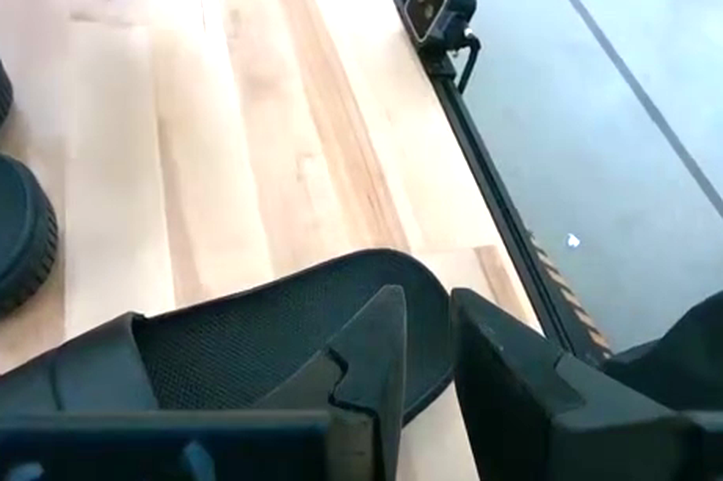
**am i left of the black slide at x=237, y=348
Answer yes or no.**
no

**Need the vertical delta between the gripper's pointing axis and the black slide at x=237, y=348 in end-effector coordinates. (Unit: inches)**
2.4 inches down

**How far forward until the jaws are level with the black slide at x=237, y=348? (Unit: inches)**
3.0 inches

